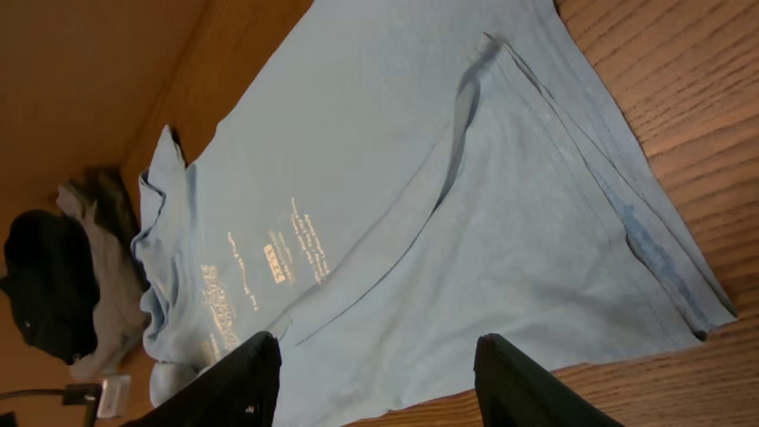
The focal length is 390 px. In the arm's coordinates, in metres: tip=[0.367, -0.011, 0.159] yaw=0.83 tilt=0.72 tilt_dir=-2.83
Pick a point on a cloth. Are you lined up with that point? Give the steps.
Cloth: at (472, 182)
Spot straight below the gripper: (549, 250)
Error right in the image ~ -0.051 m
Error up in the image ~ 0.040 m
Image right, in the arm's axes = (cos(yaw), sin(yaw)) = (cos(0.83), sin(0.83)) = (0.675, 0.738)
Image up, in the arm's axes = (-sin(yaw), cos(yaw)) = (-0.738, 0.675)
Move = error right * image right + error up * image up = -0.051 * (0.675, 0.738) + 0.040 * (-0.738, 0.675) = (-0.064, -0.011) m
Goal = tip + move = (0.367, -0.011) + (-0.064, -0.011) = (0.303, -0.022) m
Distance to move = sqrt((-0.064)**2 + (-0.011)**2) = 0.065 m
Lined up (within 0.02 m)? 0.065 >= 0.02, so no
